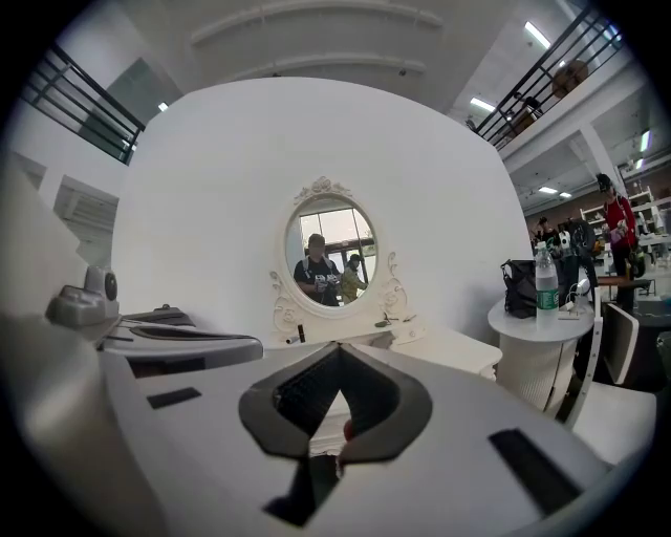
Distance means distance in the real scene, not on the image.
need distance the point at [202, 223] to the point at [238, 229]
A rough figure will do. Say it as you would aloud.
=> Twenty-three centimetres
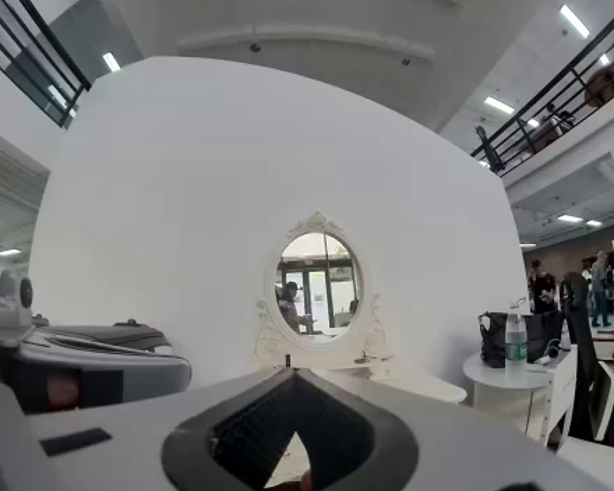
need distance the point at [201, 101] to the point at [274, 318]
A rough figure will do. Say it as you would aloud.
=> One hundred forty-four centimetres
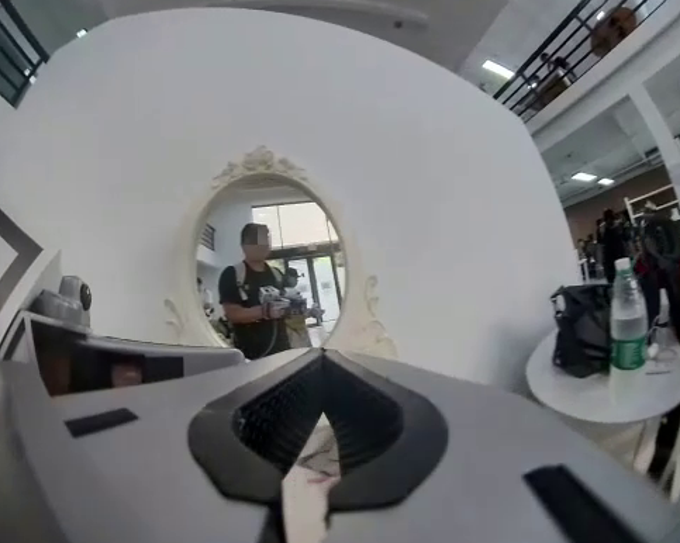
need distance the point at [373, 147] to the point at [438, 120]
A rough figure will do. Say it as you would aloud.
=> Forty-four centimetres
